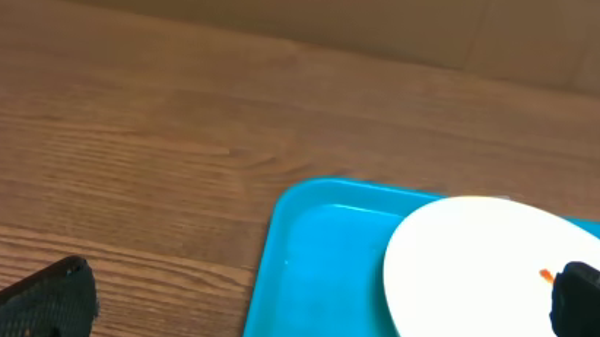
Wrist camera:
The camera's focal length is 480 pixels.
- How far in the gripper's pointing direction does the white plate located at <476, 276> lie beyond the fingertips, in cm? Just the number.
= 16.7
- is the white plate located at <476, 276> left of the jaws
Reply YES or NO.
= NO
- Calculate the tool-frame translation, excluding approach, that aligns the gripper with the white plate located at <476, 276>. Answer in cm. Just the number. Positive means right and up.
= 10.1, -16.5
